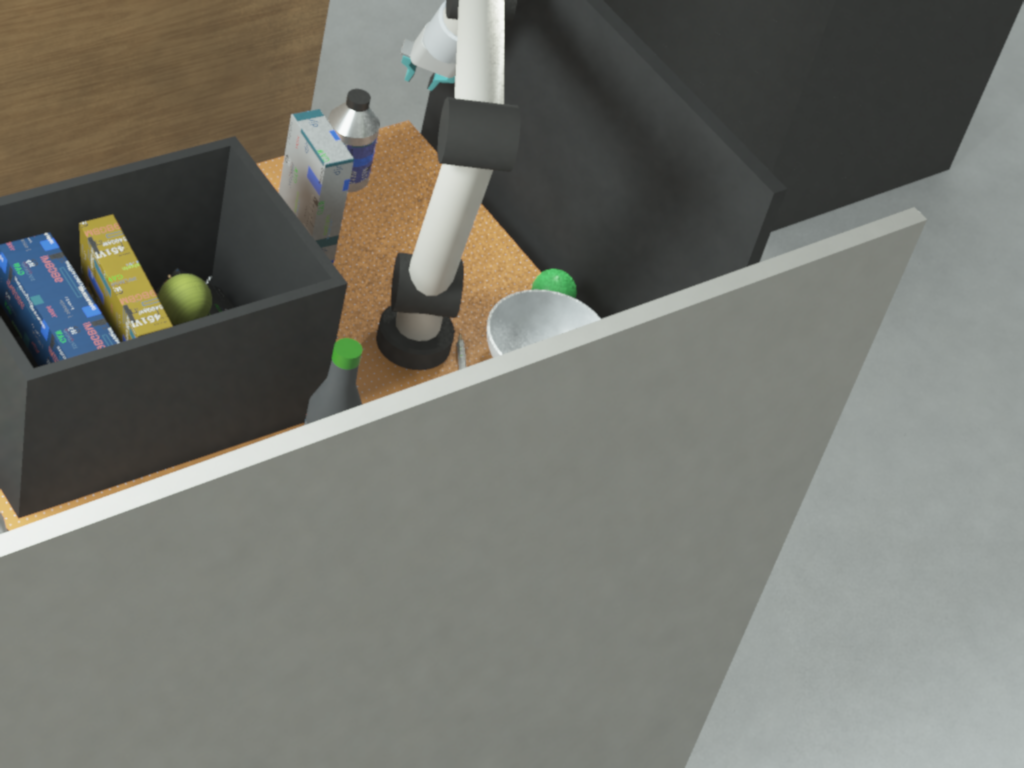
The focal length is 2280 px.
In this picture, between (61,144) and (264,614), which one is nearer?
(264,614)

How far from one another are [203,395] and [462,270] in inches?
14.25

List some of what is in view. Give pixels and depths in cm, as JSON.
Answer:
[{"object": "box", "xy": [49, 301], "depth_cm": 245.3}]

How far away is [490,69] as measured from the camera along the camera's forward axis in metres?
2.491

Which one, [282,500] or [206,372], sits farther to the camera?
[206,372]

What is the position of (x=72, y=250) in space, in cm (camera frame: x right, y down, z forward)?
(-50.1, -15.2, 259.3)

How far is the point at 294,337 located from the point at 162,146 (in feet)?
2.463

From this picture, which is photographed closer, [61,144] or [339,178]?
[339,178]

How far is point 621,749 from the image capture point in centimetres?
282.3

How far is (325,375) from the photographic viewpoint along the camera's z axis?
260.0cm

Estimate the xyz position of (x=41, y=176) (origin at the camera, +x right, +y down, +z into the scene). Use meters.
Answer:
(-0.634, -0.280, 3.069)

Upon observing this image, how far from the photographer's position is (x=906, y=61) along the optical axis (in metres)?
4.173

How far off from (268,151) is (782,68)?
1148 mm

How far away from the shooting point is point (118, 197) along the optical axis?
8.442 feet

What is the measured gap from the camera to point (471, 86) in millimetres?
2452

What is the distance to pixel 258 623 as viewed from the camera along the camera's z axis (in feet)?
6.857

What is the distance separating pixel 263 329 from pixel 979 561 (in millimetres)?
1772

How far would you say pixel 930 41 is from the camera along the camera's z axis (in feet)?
13.690
